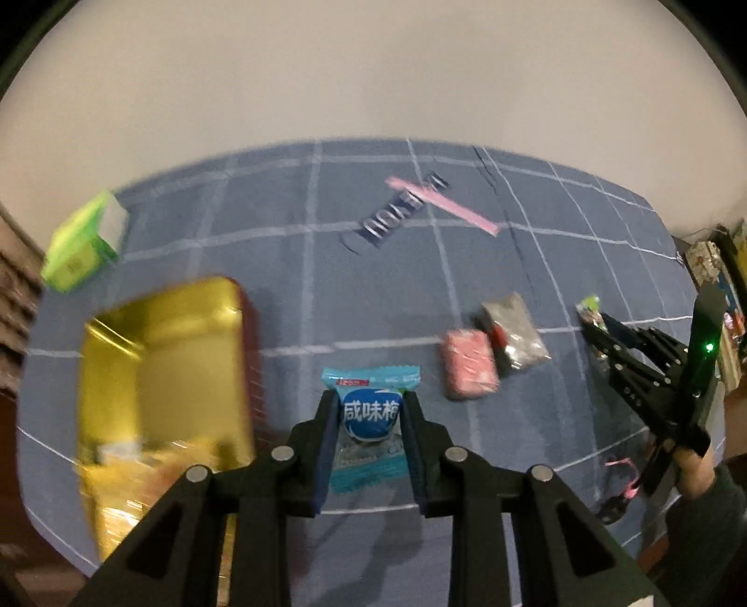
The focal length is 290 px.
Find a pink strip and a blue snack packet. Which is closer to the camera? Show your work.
Pink strip: at (429, 194), depth ≈ 29.7 cm
Blue snack packet: at (369, 395), depth ≈ 11.2 cm
Compare the depths: 11.2 < 29.7
Closer: blue snack packet
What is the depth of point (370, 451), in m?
0.114
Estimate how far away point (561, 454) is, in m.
0.183
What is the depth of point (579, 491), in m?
0.167
